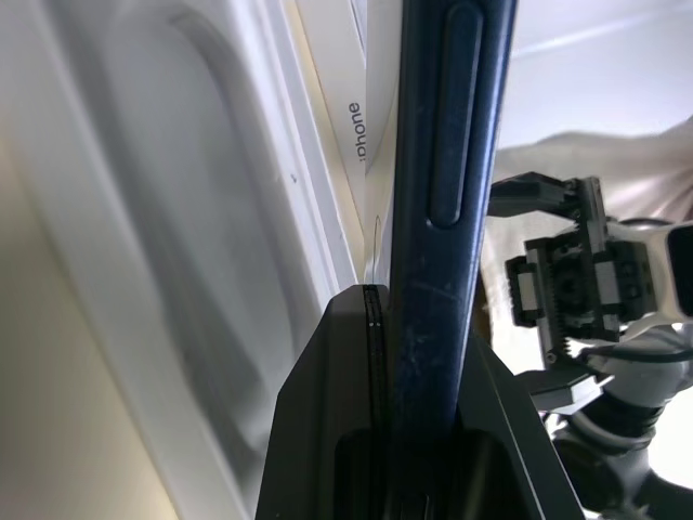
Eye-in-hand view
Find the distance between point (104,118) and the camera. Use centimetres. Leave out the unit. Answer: 9.0
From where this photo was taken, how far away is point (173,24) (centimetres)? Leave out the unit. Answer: 11.3
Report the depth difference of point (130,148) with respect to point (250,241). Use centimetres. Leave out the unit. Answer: -3.7
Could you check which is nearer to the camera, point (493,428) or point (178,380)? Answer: point (493,428)
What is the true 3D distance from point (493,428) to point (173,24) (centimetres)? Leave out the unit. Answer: 12.2
